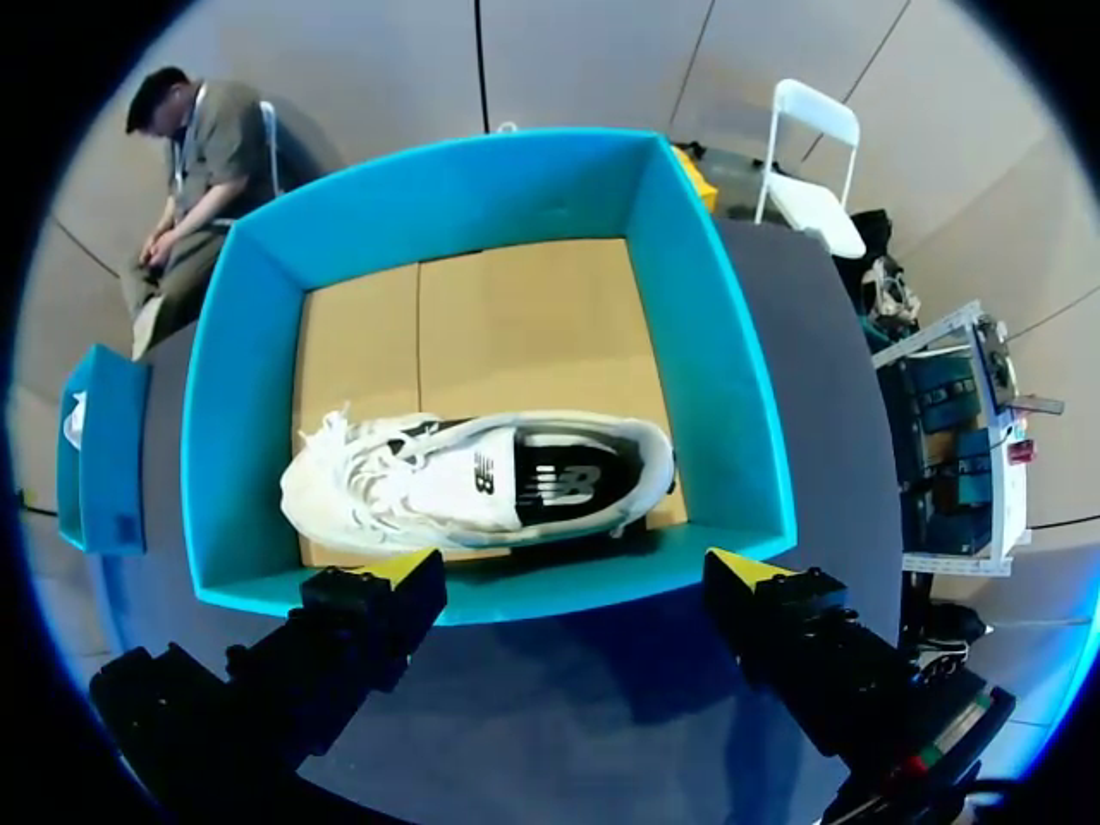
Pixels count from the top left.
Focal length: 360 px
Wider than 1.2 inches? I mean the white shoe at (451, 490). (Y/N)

Y

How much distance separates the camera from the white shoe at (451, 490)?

about 18.2 centimeters

